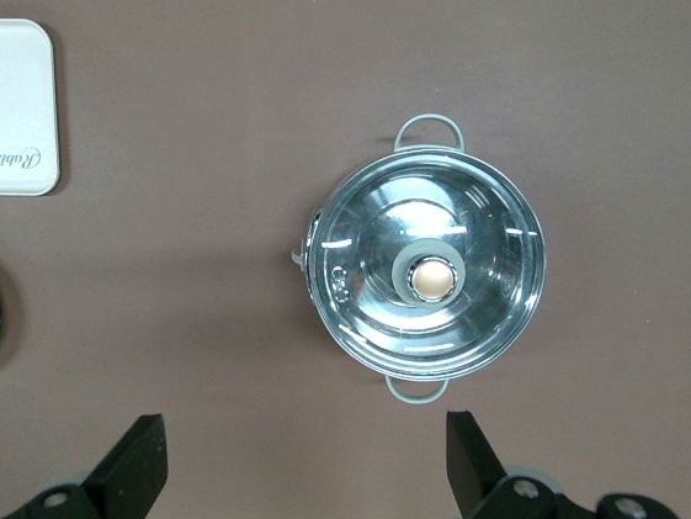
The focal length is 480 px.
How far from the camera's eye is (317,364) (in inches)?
25.43

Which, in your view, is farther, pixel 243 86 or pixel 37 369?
pixel 37 369

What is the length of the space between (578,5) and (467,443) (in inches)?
24.25

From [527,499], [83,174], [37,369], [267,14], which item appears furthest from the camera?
[37,369]

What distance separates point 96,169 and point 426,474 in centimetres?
60.6

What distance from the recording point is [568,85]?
0.580 metres

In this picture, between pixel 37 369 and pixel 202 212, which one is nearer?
pixel 202 212

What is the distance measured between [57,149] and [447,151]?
1.641 ft

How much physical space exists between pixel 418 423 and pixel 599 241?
336 millimetres

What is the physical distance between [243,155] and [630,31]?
0.497 metres

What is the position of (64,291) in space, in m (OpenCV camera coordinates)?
(-0.384, 0.044, 0.643)

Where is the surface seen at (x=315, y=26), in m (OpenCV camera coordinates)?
(-0.037, -0.288, 0.580)

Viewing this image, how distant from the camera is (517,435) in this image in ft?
2.135

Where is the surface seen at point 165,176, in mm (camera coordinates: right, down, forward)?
(-235, -108, 614)

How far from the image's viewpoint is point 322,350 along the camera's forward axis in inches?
25.32

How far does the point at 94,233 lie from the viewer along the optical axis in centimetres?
62.9

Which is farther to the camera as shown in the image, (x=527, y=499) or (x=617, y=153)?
(x=617, y=153)

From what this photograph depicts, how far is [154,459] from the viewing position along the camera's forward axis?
14.1 centimetres

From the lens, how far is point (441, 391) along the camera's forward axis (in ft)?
1.757

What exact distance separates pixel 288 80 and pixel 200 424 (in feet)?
1.570

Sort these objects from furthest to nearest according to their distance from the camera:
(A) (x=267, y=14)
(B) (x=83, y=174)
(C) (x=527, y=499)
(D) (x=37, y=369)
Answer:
1. (D) (x=37, y=369)
2. (B) (x=83, y=174)
3. (A) (x=267, y=14)
4. (C) (x=527, y=499)

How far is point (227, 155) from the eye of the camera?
608 millimetres

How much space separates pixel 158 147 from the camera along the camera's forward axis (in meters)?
0.609
